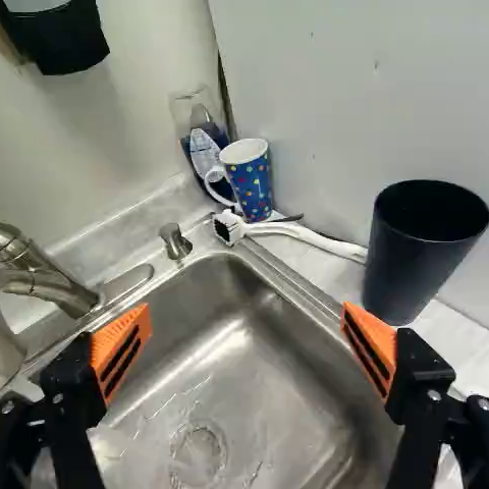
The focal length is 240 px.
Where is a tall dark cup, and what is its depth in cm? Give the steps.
Location: (428, 221)
Edges: (364, 302), (453, 184)
Apparent size = √((453 - 364)² + (302 - 184)²) = 148 px
True size ≈ 16.2 cm
Depth = focal length · true size / apparent size = 240 · 16.2 / 148 = 26.3 cm
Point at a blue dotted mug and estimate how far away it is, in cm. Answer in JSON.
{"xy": [245, 158], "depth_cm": 42.0}
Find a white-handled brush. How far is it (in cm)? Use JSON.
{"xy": [230, 228], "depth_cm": 44.6}
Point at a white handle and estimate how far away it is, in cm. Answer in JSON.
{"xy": [212, 170], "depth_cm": 43.7}
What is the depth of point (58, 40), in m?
0.261
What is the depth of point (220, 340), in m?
0.555
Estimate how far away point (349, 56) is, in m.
0.245
